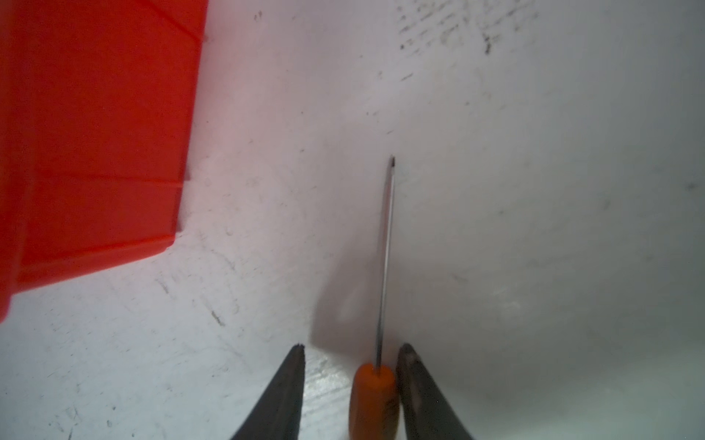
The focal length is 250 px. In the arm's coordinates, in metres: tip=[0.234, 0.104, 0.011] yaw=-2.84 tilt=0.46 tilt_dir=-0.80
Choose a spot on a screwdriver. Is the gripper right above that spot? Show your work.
Screwdriver: pixel (373, 420)
Going straight down, the gripper lands at: (352, 355)
Gap right in the image ≈ 0.010 m
Gap up in the image ≈ -0.012 m
Image right, in the arm's axes = (cos(yaw), sin(yaw)) = (cos(-2.84), sin(-2.84)) = (-0.955, -0.297)
Image up, in the arm's axes = (-sin(yaw), cos(yaw)) = (0.297, -0.955)
Move = gap right · image right + gap up · image up = 0.010 · (-0.955, -0.297) + (-0.012) · (0.297, -0.955) = (-0.013, 0.008) m
New position = tip + move = (0.234, 0.104) + (-0.013, 0.008) = (0.221, 0.112) m
Distance to move = √((-0.013)² + 0.008²) = 0.015 m
Lined up (within 0.02 m)? 0.015 < 0.02, so yes
